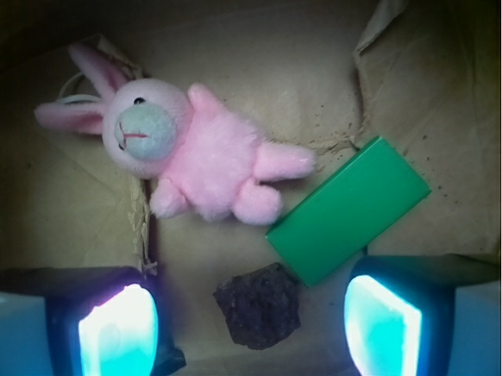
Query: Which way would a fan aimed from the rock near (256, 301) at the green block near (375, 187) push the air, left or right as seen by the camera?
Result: Right
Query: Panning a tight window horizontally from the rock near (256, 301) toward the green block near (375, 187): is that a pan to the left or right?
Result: Right
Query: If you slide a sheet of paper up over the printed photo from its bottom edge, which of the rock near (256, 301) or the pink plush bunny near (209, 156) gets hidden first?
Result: The rock
